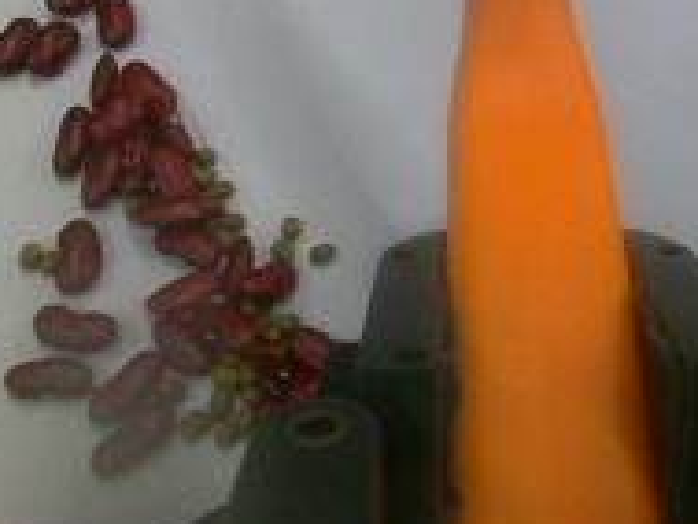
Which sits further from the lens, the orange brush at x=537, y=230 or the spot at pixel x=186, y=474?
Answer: The spot at pixel x=186, y=474 is further.
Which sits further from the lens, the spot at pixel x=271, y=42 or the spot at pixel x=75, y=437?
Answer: The spot at pixel x=271, y=42 is further.
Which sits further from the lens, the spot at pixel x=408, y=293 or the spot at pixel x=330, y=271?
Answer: The spot at pixel x=330, y=271 is further.
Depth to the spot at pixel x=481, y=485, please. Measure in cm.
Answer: It's about 7.7 centimetres away.
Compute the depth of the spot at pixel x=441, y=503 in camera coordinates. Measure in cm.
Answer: I'd estimate 7.7 centimetres.
